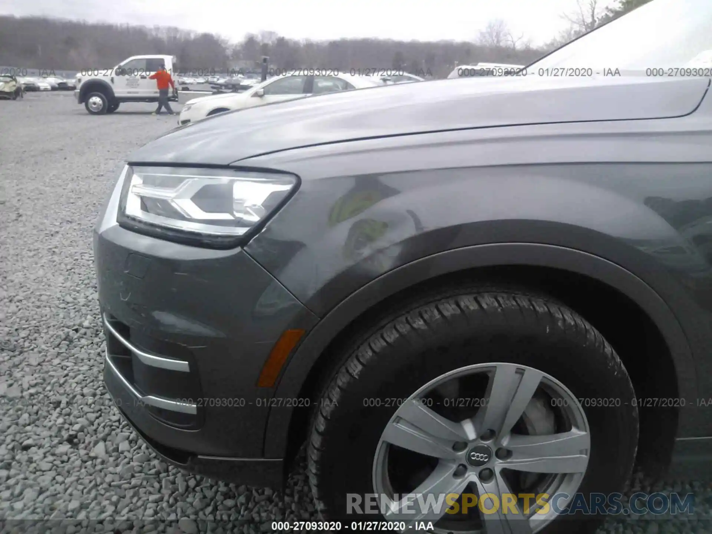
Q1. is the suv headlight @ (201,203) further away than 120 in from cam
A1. Nope.

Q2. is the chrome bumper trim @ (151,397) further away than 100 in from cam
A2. Nope.

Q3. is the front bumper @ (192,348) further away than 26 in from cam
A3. Yep.

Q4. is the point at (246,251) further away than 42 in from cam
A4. Yep.

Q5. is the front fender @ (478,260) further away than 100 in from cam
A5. Nope.

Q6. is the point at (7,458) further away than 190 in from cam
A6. Nope.

